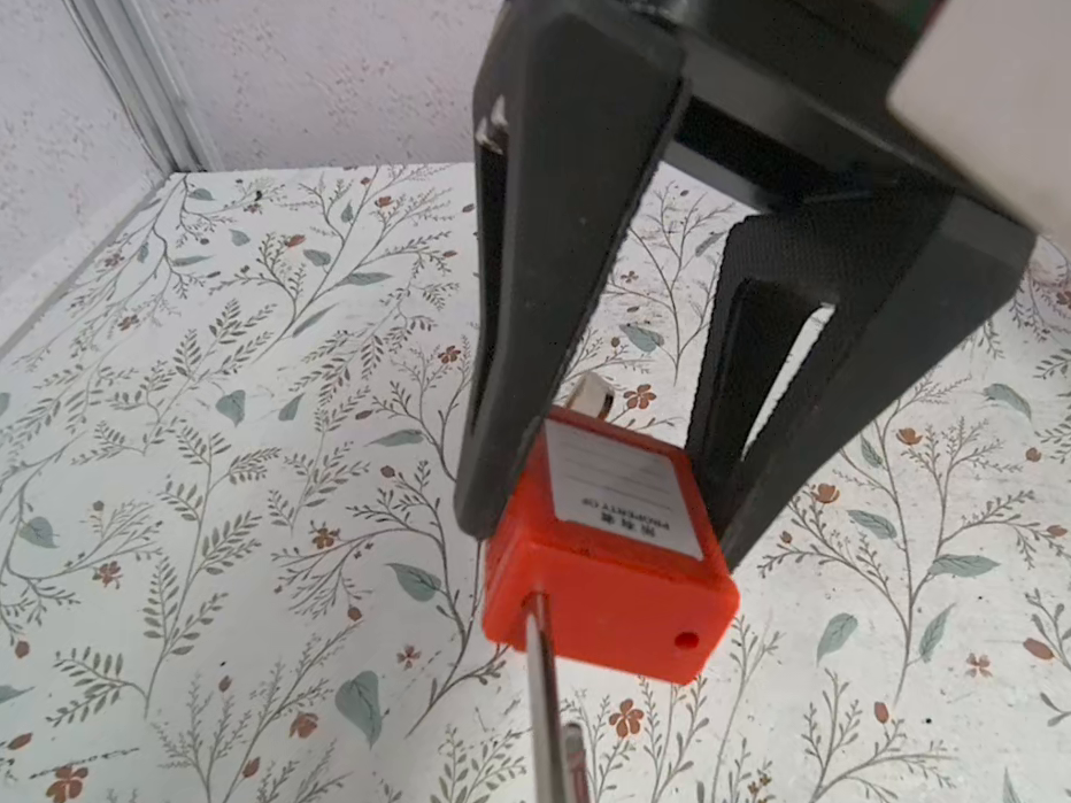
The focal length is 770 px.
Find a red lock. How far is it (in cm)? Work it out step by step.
Position in the image: (606, 541)
Opposite edges: (503, 518), (737, 589)
Size in the image = √((737 − 503)² + (589 − 518)²) = 245 px
Actual size ≈ 3.9 cm
Depth = focal length × actual size / size in the image = 770 × 3.9 / 245 = 12.3 cm
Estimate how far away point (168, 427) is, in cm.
46.4
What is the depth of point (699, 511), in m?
0.14
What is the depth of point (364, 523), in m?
0.40
